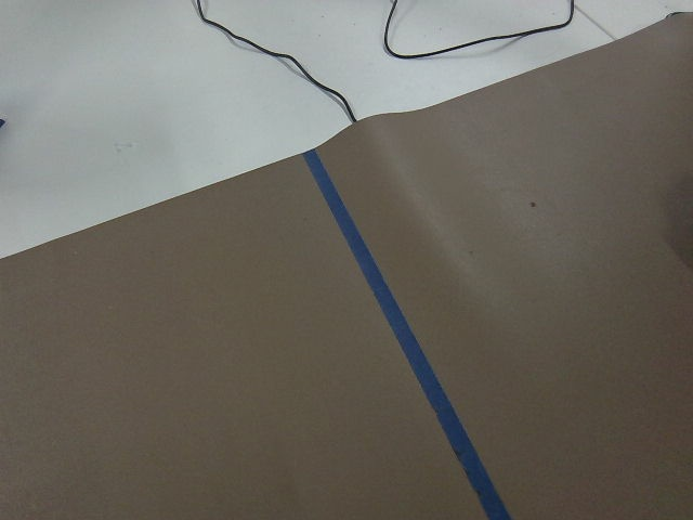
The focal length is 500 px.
Operator: Point column 56, row 41 is how far from the camera? Report lengths in cm.
Robot: The camera is 66.8 cm from point column 56, row 41.
Operator: From where this photo was taken, how far away is point column 415, row 31? Report lengths in cm.
Robot: Approximately 62.3 cm.
Operator: From where this photo was taken, how far away is point column 230, row 105? Report lengths in cm.
Robot: I'd say 57.5 cm.
Operator: the depth at point column 222, row 342? Report lengths in cm.
Robot: Depth: 30.7 cm.
Operator: please estimate depth for point column 500, row 325
Report lengths in cm.
Robot: 29.8 cm, roughly.
